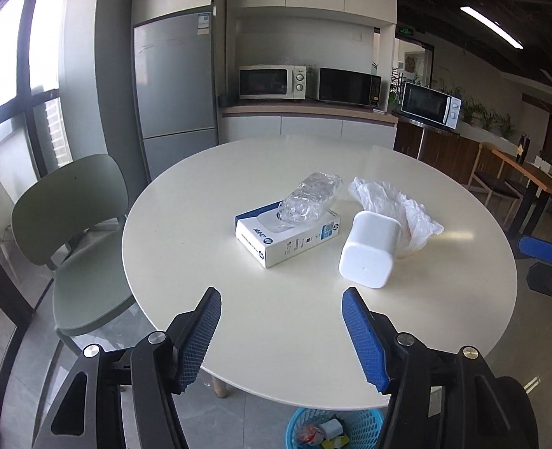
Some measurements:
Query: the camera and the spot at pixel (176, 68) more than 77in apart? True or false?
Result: False.
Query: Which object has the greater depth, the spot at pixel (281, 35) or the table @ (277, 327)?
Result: The spot at pixel (281, 35).
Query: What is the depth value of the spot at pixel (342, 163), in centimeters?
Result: Approx. 54.5cm.
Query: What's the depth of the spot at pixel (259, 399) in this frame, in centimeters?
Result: Approx. 69.3cm.
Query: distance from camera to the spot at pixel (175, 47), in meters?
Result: Approx. 0.993m.
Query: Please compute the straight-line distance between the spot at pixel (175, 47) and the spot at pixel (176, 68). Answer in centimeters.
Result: Approx. 14.0cm.
